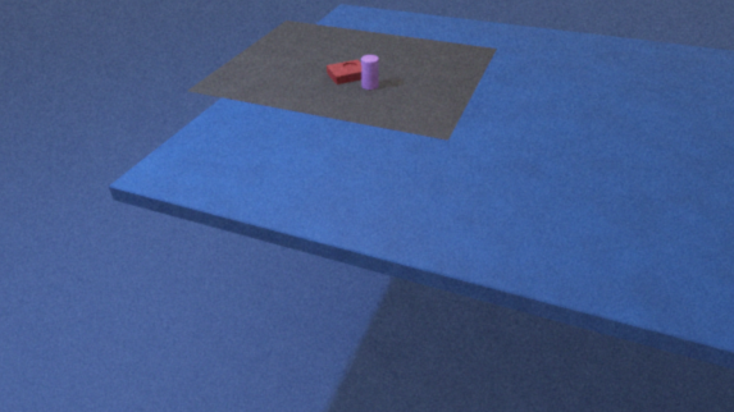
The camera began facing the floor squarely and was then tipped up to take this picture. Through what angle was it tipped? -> about 52 degrees
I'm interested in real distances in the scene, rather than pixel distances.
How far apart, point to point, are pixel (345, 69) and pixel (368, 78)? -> about 0.072 m
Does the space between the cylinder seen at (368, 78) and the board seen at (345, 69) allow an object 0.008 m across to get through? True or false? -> true
